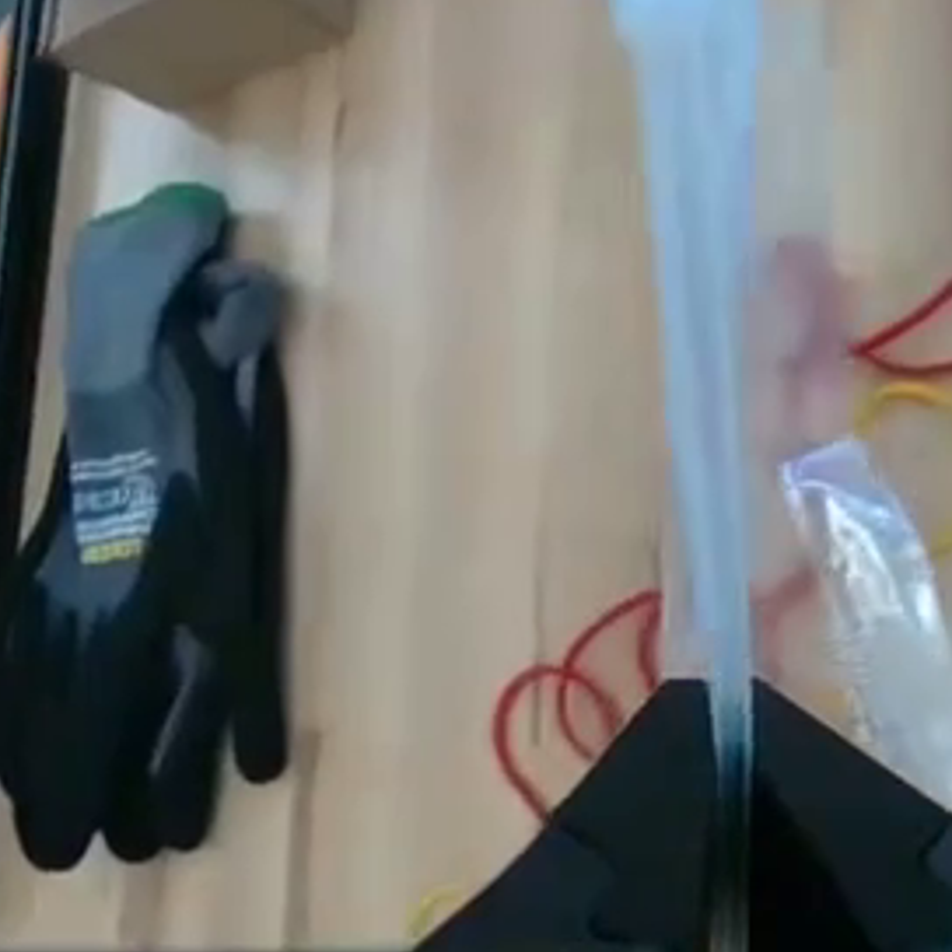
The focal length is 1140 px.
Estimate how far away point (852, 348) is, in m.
0.247
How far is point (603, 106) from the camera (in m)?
0.301
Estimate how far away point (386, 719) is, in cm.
31.6
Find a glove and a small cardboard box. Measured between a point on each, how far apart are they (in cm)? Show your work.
Glove: pixel (138, 652), depth ≈ 36.1 cm
Small cardboard box: pixel (232, 5), depth ≈ 36.0 cm
Difference across the image ≈ 20.9 cm
Depth difference = 36.1 - 36.0 = 0.1 cm
Total distance = √(difference across the image² + depth difference²) = √(20.9² + 0.1²) = 20.9 cm
